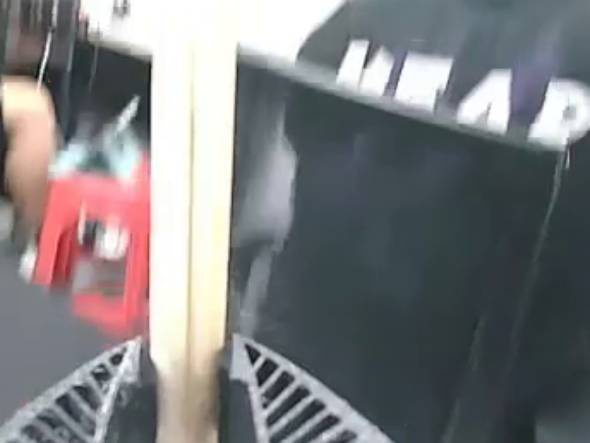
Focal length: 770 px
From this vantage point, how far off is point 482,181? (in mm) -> 672 millimetres.
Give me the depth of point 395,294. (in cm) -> Around 74.3 centimetres.
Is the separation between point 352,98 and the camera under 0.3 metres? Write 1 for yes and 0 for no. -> 0
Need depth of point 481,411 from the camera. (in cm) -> About 73.5 centimetres.
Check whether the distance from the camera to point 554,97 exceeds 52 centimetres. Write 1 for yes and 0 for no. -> 1
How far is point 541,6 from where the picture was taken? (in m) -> About 0.702 metres from the camera.
